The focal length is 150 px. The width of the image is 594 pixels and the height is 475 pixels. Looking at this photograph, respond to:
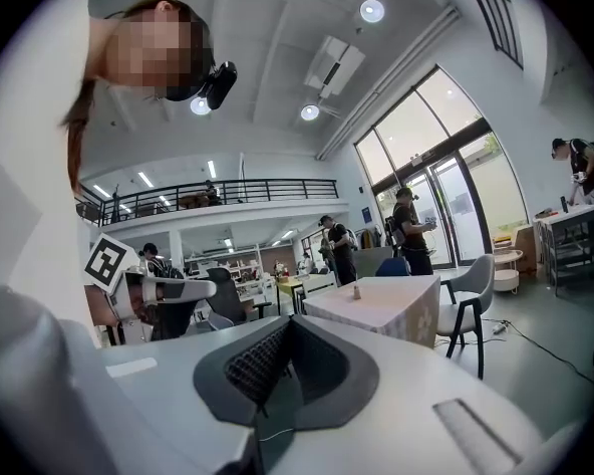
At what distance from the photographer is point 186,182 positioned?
532.0 centimetres

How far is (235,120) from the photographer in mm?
4346

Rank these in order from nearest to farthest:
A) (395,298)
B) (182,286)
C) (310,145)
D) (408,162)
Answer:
(182,286), (395,298), (408,162), (310,145)

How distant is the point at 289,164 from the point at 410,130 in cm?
391.6

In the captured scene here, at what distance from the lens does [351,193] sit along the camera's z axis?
4.954 metres

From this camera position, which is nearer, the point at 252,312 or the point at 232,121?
the point at 252,312

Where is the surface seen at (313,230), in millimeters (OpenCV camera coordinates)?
(822, -351, 7472)

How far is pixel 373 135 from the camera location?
13.162ft

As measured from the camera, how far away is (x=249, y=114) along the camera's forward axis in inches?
170.44

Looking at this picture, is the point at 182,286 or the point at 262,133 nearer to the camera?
the point at 182,286

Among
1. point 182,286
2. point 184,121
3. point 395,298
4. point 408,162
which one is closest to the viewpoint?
point 182,286

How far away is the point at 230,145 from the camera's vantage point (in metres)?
4.432

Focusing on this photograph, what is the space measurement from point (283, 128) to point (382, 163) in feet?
12.457

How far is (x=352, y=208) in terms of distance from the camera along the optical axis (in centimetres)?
502.2

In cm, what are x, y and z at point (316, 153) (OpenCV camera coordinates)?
(79.0, -336.8, 560.4)

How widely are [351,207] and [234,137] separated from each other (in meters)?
4.743

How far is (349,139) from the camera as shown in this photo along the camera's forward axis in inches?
178.79

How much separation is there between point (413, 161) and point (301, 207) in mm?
3315

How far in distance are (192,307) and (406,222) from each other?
6.841 feet

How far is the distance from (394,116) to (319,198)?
3.454 m

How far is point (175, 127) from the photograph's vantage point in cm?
359.7

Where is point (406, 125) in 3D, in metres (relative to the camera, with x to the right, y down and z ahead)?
(2.905, -2.979, 2.971)

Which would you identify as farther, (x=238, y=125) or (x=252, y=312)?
(x=238, y=125)
